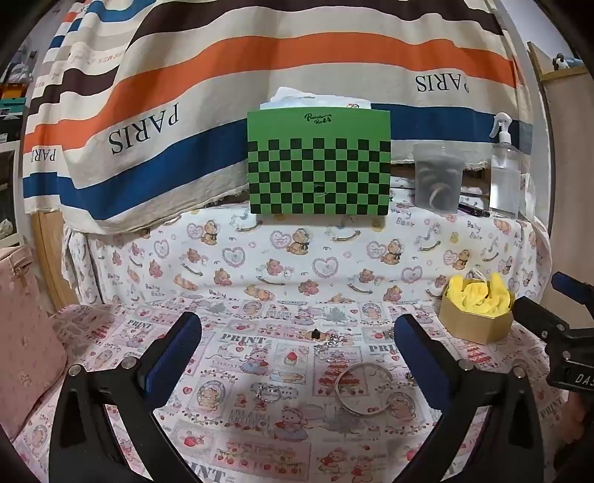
Calculate the distance from the green checked box located at (319, 163) to the cloudy plastic cup located at (438, 178).
1) 61 mm 2) 131 mm 3) 190 mm 4) 89 mm
-> 3
Estimate the distance from the camera to pixel (271, 419).
1) 364 mm 2) 96 mm 3) 150 mm 4) 233 mm
-> 3
How far do you reckon the big striped cloth located at (260, 55) is from the dark bead located at (316, 334)?
1) 418 mm 2) 713 mm
-> 1
From the camera, how far is the cloudy plastic cup located at (438, 178)?
1) 284 mm 2) 134 mm 3) 63 mm
-> 1
I'd like the distance from the camera to the green checked box located at (319, 163).
1) 385 mm 2) 253 mm 3) 167 mm
-> 2
